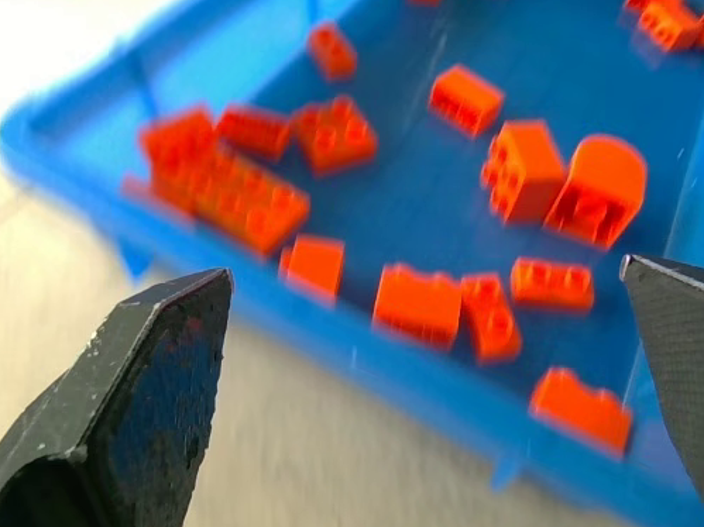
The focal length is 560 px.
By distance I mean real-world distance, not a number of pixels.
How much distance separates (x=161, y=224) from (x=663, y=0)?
0.324 m

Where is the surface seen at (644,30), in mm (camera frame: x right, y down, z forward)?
(177, -142, 326)

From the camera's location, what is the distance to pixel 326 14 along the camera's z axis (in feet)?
0.969

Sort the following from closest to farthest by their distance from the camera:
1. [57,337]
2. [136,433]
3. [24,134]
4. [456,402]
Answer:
[136,433] < [456,402] < [24,134] < [57,337]

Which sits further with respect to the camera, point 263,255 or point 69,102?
point 263,255

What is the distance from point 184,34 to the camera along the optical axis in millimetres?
216

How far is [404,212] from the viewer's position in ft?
0.766

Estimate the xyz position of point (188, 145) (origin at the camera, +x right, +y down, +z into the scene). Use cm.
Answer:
(-6.3, -4.6, 21.8)

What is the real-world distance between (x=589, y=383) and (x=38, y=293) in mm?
201

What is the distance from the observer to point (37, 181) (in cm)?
16.7

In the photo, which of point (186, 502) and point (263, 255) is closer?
point (186, 502)

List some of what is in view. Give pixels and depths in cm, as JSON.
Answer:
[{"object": "blocks", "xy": [533, 171], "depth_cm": 21.5}]

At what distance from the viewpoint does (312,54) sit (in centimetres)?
28.4

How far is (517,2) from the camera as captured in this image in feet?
1.108

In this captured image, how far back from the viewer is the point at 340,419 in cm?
19.1

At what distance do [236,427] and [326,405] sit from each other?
3.1 cm

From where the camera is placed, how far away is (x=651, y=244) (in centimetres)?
23.3

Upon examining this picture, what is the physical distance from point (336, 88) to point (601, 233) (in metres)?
0.142
